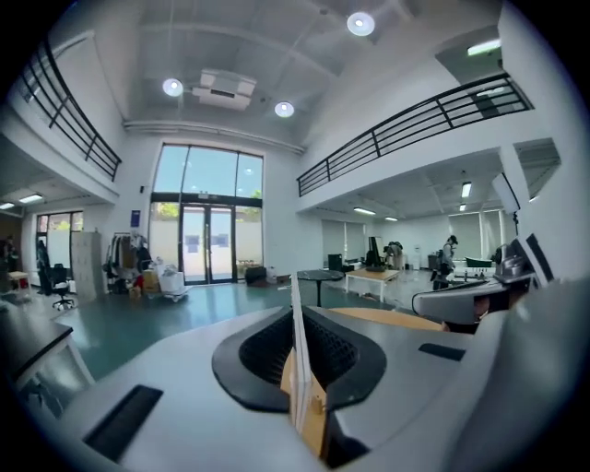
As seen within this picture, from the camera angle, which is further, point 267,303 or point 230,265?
point 230,265

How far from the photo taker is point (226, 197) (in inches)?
150.48

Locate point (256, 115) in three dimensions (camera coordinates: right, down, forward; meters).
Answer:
(-1.211, -4.203, 3.611)

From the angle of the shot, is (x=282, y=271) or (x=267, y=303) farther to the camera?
(x=282, y=271)

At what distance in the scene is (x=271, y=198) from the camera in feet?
14.088

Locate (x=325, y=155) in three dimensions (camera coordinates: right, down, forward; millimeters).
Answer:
(919, -2469, 3528)

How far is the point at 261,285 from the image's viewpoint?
3.765 m

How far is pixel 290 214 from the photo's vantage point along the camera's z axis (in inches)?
181.57

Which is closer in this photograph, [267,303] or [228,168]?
[267,303]

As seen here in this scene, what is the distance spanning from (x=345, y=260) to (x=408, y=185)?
4008 mm

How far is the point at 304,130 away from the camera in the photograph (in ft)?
13.013

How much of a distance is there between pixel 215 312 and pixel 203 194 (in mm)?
3184

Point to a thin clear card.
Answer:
[298,350]

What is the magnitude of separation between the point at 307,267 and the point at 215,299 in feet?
10.175

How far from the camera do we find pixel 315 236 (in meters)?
5.107

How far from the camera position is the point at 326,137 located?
11.160 feet

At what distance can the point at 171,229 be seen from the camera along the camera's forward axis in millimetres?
3081

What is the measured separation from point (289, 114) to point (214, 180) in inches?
110.20
